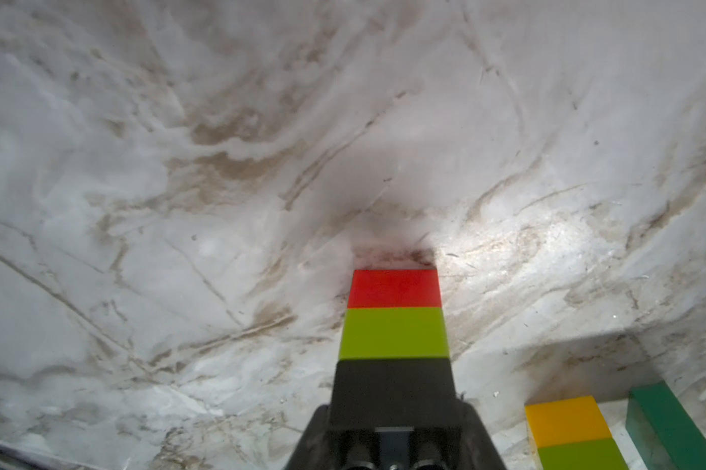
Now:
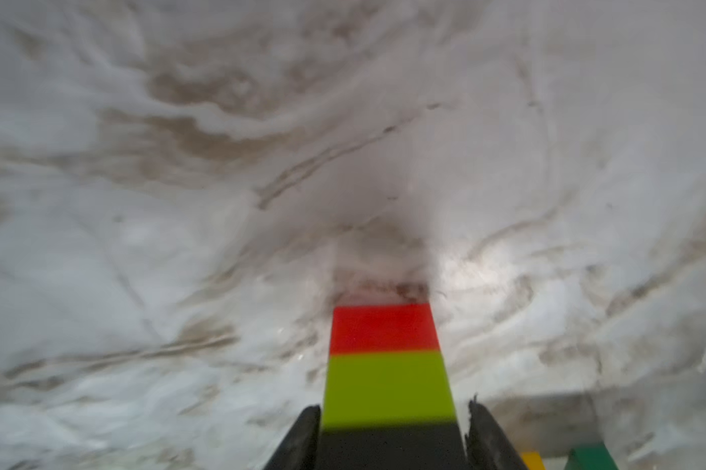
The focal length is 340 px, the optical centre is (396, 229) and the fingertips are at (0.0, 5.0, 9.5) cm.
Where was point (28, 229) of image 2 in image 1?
[142, 255]
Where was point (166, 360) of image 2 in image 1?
[249, 341]
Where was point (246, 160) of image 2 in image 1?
[268, 174]
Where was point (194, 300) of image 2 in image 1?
[257, 290]
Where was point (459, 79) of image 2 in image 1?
[417, 67]
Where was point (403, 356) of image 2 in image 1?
[405, 309]
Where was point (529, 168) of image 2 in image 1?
[502, 125]
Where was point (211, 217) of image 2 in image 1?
[254, 223]
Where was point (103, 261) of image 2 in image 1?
[191, 270]
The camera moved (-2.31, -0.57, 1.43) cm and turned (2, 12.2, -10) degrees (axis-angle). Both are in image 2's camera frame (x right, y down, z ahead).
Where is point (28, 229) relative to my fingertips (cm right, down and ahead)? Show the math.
Match in image 1: (142, 255)
Lens distortion: small
With the camera's turn undone = (142, 255) rotated by (-2, -12.2, 10) degrees = (3, 212)
Disparity in x = 3 - 28 = -25 px
Pixels from centre = 3 - 396 = -393 px
Depth = (focal length * move right - pixels from centre * move ahead) / disparity = (340 * (-2.31) - (-393) * 1.43) / (-25) = (-785.4 - (-561.99)) / (-25) = -223.41 / (-25) = 8.9 cm
Right of the camera = (x - centre x) * depth / focal length = (28 - 396) * 8.9 / 340 = -9.6 cm
Down from the camera = (y - centre y) * depth / focal length = (229 - 229) * 8.9 / 340 = 0.0 cm
Offset = (right, down, depth) - fingertips = (-9.6, 0.0, 8.9) - (0.0, 5.0, 9.5) = (-9.6, -5.0, -0.6) cm
Between the fingers? no
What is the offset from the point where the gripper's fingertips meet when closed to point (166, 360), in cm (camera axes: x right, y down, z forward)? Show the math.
Match in image 1: (249, 341)
Lens distortion: small, but non-square pixels can throw off triangulation
Depth ~ 11.7 cm
Right of the camera ~ -7.9 cm
Down from the camera ~ 4.2 cm
Offset = (right, down, depth) - fingertips = (-7.9, 4.2, 11.7) - (0.0, 5.0, 9.5) = (-7.9, -0.8, 2.2) cm
Between the fingers? no
